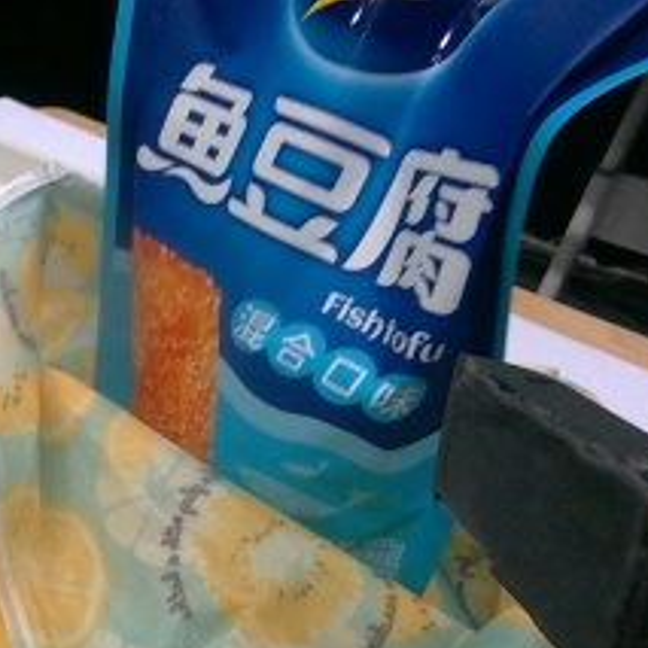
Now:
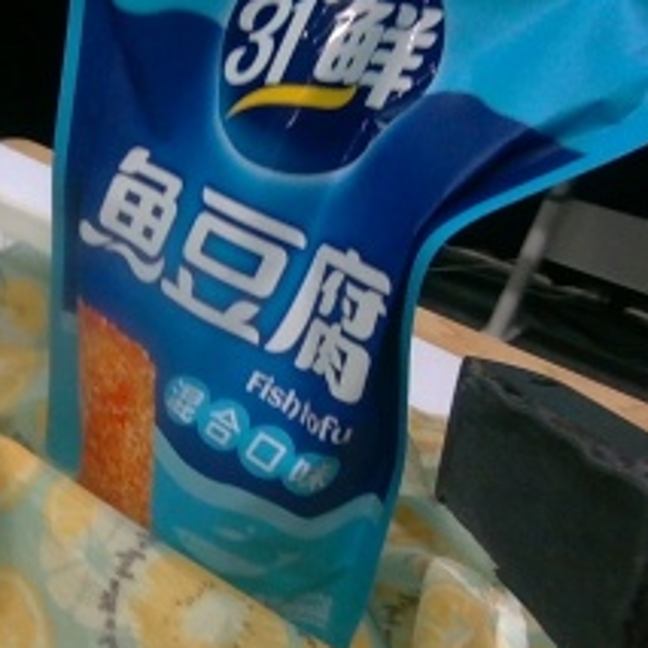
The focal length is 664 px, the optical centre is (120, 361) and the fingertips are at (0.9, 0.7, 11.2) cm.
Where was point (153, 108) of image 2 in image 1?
[220, 17]
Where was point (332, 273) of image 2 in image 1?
[423, 178]
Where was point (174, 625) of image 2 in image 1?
[242, 562]
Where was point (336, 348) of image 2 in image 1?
[428, 257]
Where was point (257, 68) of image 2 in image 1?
out of view
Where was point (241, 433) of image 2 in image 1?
[317, 358]
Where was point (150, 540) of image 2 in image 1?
[214, 476]
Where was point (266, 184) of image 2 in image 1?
[348, 86]
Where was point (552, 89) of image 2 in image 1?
out of view
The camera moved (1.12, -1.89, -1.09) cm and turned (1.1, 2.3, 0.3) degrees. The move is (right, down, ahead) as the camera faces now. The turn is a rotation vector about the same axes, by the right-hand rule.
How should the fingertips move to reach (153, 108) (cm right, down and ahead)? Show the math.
Same point in image 1: (220, 17)
Lens distortion: small
Corrected for the turn = (220, 17) rotated by (-1.1, -2.3, -0.3) degrees = (190, 34)
Disparity in y = 34 - 108 = -74 px
Pixels from centre = 34 - 361 = -327 px
Depth = (focal length * move down - pixels from centre * move ahead) / disparity = (664 * (-1.89) - (-327) * (-1.09)) / (-74) = (-1254.96 - 356.43) / (-74) = -1611.39 / (-74) = 21.8 cm
Right of the camera = (x - centre x) * depth / focal length = (153 - 120) * 21.8 / 664 = 1.1 cm
Down from the camera = (y - centre y) * depth / focal length = (108 - 361) * 21.8 / 664 = -8.3 cm
From the fingertips = (right, down, depth) - fingertips = (1.1, -8.3, 21.8) - (0.9, 0.7, 11.2) = (0.2, -9.0, 10.6) cm
Is that point where the fingertips would close? no
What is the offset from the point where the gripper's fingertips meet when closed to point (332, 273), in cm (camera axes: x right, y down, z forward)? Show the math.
Same point in image 1: (423, 178)
Lens distortion: small
Corrected for the turn = (423, 178) rotated by (-1.1, -2.3, -0.3) degrees = (389, 193)
Disparity in y = 193 - 273 = -80 px
Pixels from centre = 193 - 361 = -168 px
Depth = (focal length * move down - pixels from centre * move ahead) / disparity = (664 * (-1.89) - (-168) * (-1.09)) / (-80) = (-1254.96 - 183.12) / (-80) = -1438.08 / (-80) = 18.0 cm
Right of the camera = (x - centre x) * depth / focal length = (332 - 120) * 18.0 / 664 = 5.7 cm
Down from the camera = (y - centre y) * depth / focal length = (273 - 361) * 18.0 / 664 = -2.4 cm
From the fingertips = (right, down, depth) - fingertips = (5.7, -2.4, 18.0) - (0.9, 0.7, 11.2) = (4.8, -3.1, 6.8) cm
Is that point where the fingertips would close? no
